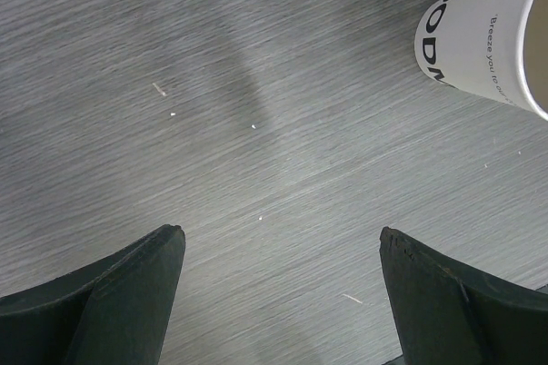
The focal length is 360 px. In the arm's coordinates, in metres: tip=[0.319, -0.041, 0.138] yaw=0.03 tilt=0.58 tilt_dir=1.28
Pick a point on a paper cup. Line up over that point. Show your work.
Paper cup: pixel (499, 40)
Going straight down, the gripper lands at: (247, 159)
Offset right in the image: about 0.112 m
Offset up in the image: about 0.079 m
Image right, in the arm's axes = (cos(yaw), sin(yaw)) = (cos(0.03), sin(0.03)) = (1.000, 0.030)
Image up, in the arm's axes = (-sin(yaw), cos(yaw)) = (-0.030, 1.000)
Move = offset right * image right + offset up * image up = 0.112 * (1.000, 0.030) + 0.079 * (-0.030, 1.000) = (0.110, 0.082) m
Goal = tip + move = (0.319, -0.041) + (0.110, 0.082) = (0.429, 0.041) m
Length of the move = sqrt(0.110^2 + 0.082^2) = 0.137 m
Lined up to begin with (within 0.02 m)? 0.137 >= 0.02, so no
